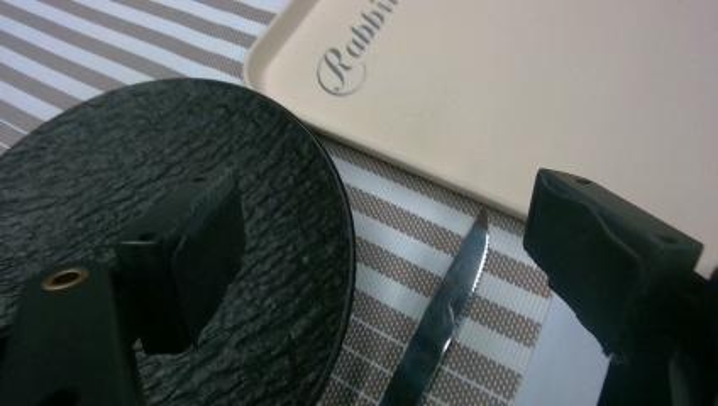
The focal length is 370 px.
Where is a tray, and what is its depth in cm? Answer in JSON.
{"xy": [481, 90], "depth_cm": 20.3}
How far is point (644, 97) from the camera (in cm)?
19.1
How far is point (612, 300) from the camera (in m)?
0.075
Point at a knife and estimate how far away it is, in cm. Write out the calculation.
Position in the image: (432, 335)
Opposite edges: (428, 305), (457, 319)
Size in the image = sqrt((457 - 428)**2 + (319 - 305)**2) = 32 px
Actual size ~ 1.4 cm
Distance = focal length * actual size / size in the image = 370 * 1.4 / 32 = 16.2 cm
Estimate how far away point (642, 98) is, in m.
0.190
